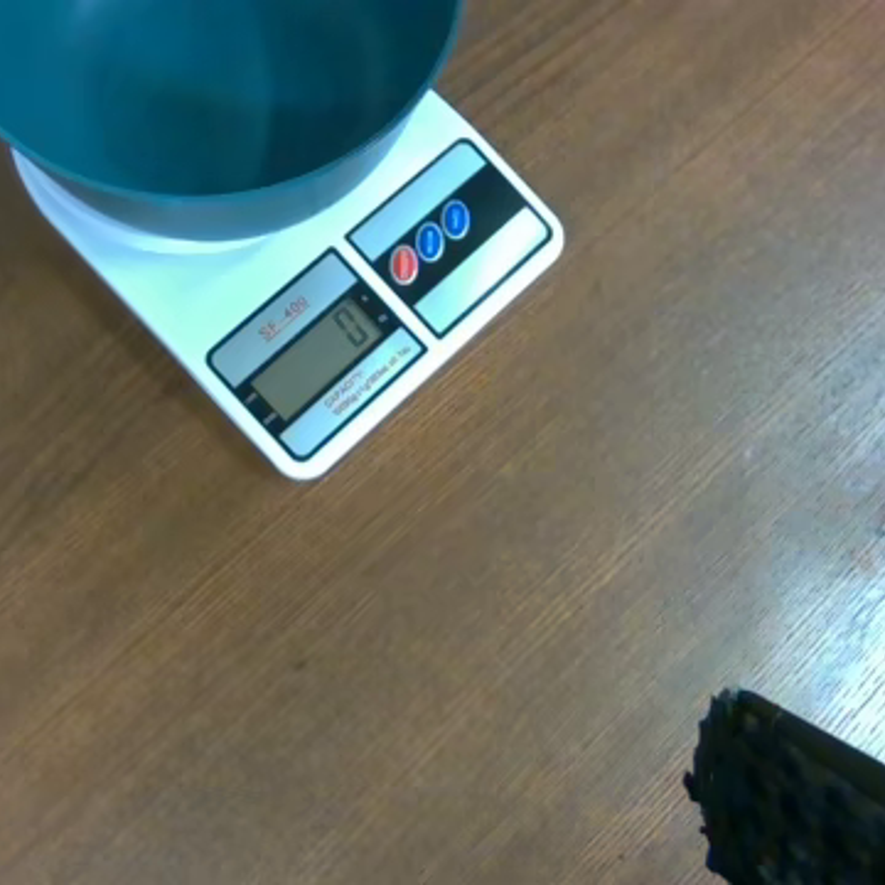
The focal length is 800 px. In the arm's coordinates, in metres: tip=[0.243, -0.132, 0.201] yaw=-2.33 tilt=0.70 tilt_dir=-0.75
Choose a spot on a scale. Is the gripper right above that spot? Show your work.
Scale: at (315, 315)
Spot straight below the gripper: (341, 668)
Offset right in the image ≈ -0.010 m
Offset up in the image ≈ 0.133 m
Image right, in the arm's axes = (cos(yaw), sin(yaw)) = (cos(-2.33), sin(-2.33)) = (-0.688, -0.725)
Image up, in the arm's axes = (-sin(yaw), cos(yaw)) = (0.725, -0.688)
Move = offset right · image right + offset up · image up = -0.010 · (-0.688, -0.725) + 0.133 · (0.725, -0.688) = (0.103, -0.084) m
Goal = tip + move = (0.243, -0.132) + (0.103, -0.084) = (0.346, -0.216) m
Length of the move = √(0.103² + (-0.084)²) = 0.133 m
Lined up (within 0.02 m)? 0.133 ≥ 0.02, so no
